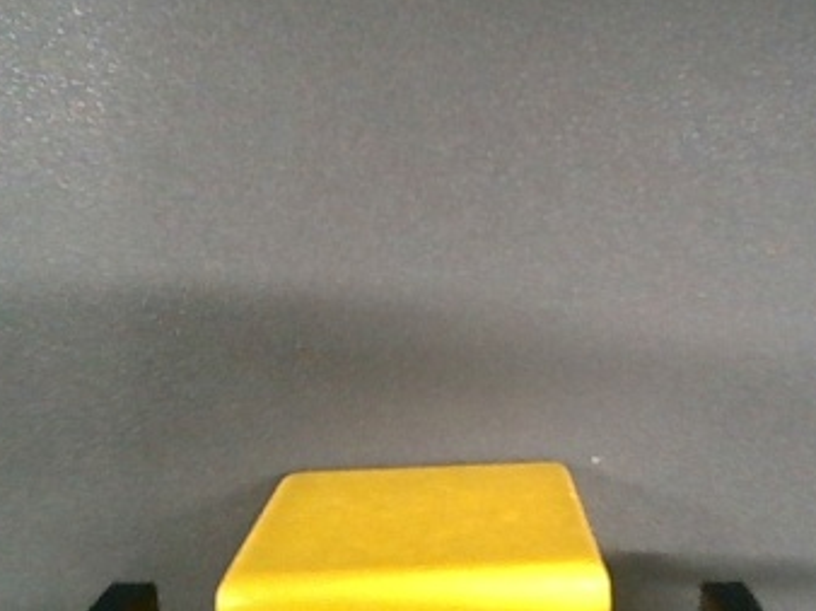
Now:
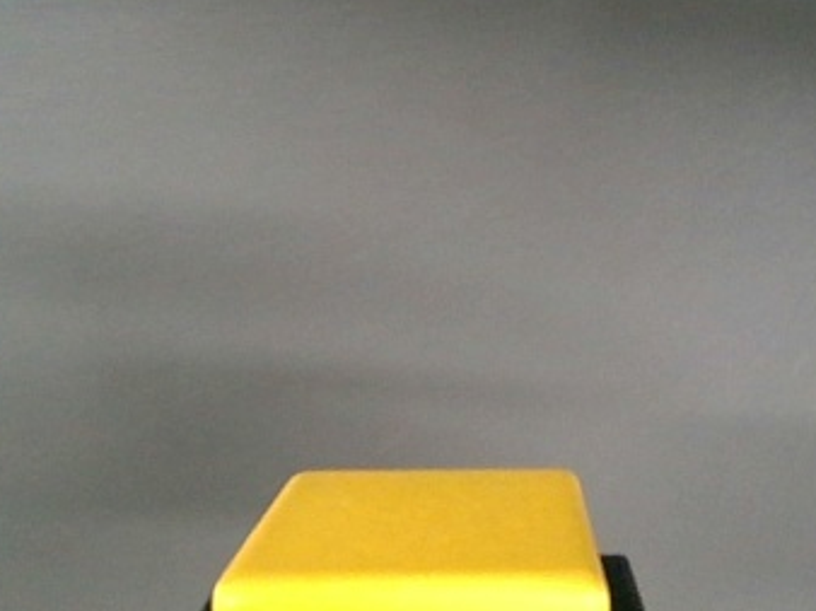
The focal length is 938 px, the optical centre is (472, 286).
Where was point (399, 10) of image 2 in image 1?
out of view
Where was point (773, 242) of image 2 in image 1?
[522, 217]
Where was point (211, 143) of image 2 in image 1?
out of view
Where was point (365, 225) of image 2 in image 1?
out of view
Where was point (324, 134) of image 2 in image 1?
out of view
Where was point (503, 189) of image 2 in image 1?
out of view
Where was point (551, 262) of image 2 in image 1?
[92, 270]
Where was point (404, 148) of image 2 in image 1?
out of view
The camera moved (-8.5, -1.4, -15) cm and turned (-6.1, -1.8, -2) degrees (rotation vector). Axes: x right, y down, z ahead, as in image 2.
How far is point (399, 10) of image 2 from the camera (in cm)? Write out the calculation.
Match in image 1: out of view, so can't triangulate
Estimated depth ≈ 29.4 cm
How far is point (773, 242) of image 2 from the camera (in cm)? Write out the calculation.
Match in image 1: (522, 217)
Lens distortion: small
Without the rotation = (522, 217) rotated by (6.1, 1.8, 2) degrees = (557, 118)
Disparity in x = 557 - 773 = -216 px
Pixels from centre = 557 - 472 = 85 px
Depth = (focal length · move right - pixels from centre · move ahead) / disparity = (938 · (-8.5) - 85 · (-15)) / (-216) = (-7973 - (-1275)) / (-216) = -6698 / (-216) = 31.0 cm
